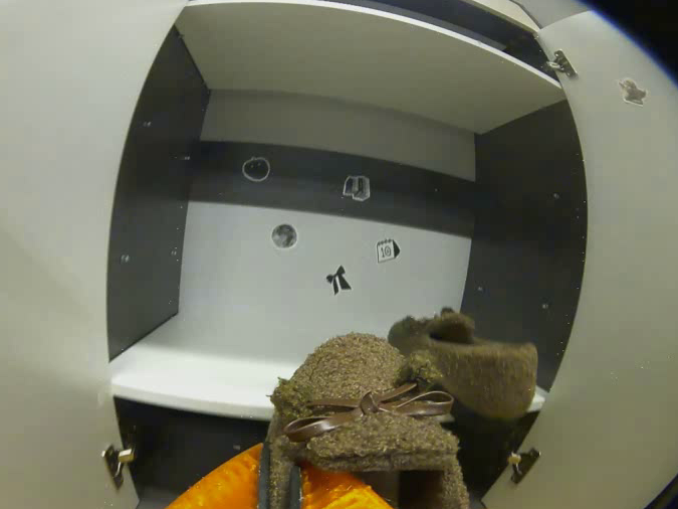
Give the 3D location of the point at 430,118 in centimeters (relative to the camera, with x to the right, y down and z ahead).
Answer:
(17.3, -28.1, 51.9)

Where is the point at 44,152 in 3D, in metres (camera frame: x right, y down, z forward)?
(-0.149, -0.073, 0.109)

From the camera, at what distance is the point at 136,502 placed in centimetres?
19.3

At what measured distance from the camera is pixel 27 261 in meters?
0.108

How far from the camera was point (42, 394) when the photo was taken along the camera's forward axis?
4.25 inches

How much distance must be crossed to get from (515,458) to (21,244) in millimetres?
497

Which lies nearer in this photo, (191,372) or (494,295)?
(191,372)

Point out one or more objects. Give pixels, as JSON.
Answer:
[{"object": "shoe", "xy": [365, 406]}]

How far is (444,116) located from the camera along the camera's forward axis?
0.499m

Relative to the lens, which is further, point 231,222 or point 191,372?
point 231,222

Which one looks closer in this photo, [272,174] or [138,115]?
[138,115]

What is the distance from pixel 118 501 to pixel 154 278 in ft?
0.992

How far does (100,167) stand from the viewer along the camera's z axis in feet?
0.569

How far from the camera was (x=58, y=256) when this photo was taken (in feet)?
0.449

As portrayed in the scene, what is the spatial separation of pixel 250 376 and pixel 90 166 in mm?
248

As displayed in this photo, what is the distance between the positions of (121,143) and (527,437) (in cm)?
52.6

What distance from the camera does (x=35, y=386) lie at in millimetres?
103

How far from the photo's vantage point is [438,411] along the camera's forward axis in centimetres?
12.0
